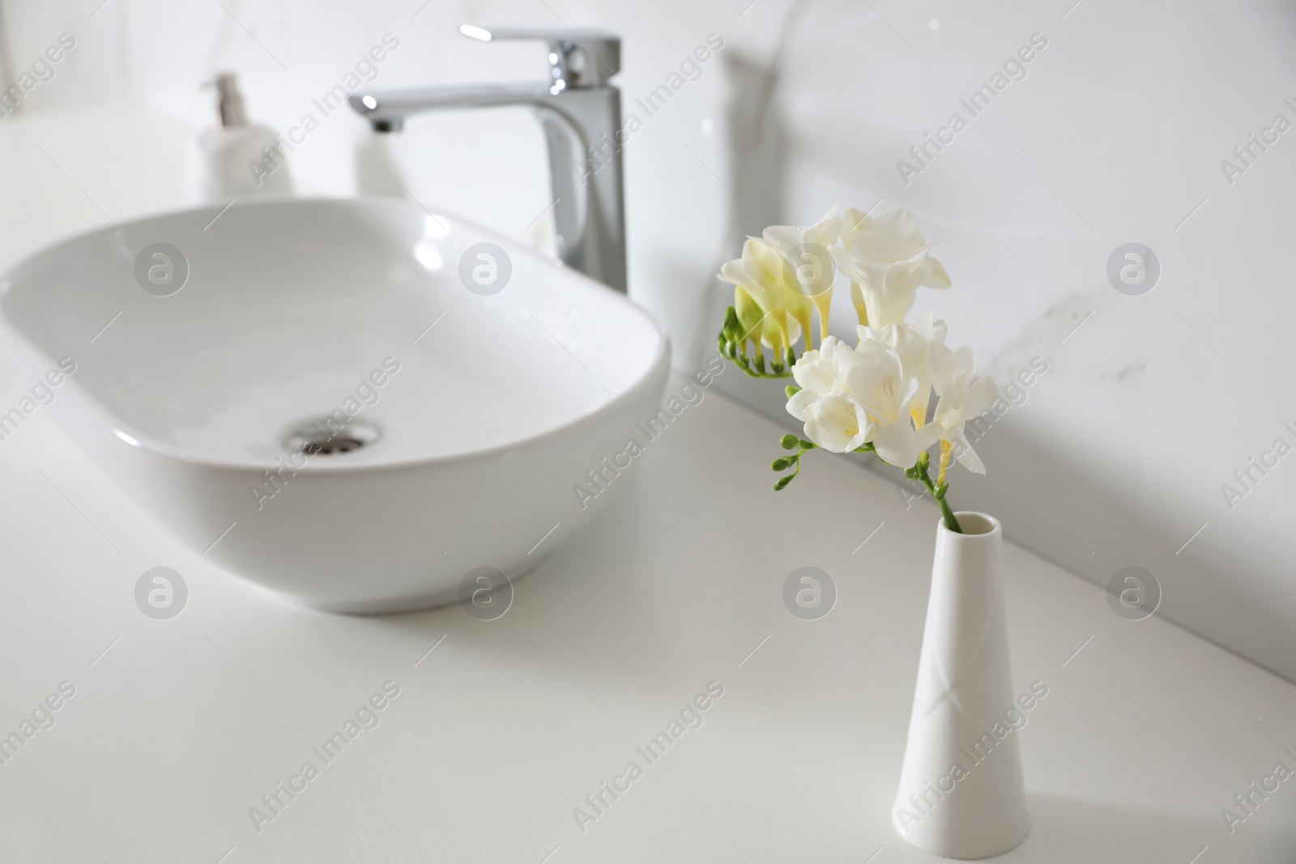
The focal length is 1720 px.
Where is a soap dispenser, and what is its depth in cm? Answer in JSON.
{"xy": [240, 151], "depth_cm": 149.3}
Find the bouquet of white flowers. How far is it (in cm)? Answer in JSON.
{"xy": [875, 363], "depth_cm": 77.0}
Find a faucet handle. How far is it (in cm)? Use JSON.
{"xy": [565, 52], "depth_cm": 117.3}
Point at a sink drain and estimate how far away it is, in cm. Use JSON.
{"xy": [330, 438], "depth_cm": 116.0}
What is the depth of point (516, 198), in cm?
140.8
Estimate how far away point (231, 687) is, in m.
0.966
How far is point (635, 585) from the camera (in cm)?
103.5
